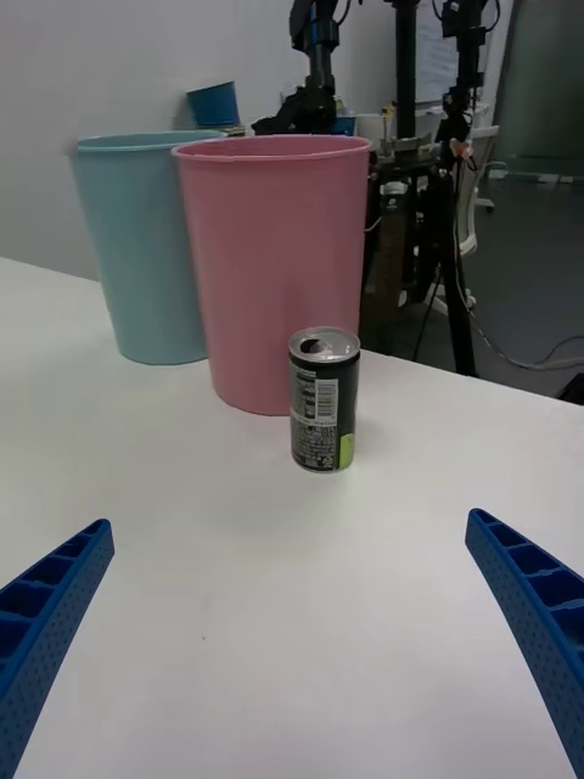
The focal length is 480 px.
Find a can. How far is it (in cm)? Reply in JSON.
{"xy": [323, 371], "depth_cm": 32.8}
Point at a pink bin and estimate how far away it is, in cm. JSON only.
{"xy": [270, 239], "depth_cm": 35.4}
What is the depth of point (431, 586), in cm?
29.0
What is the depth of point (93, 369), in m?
0.532
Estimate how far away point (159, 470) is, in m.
0.387
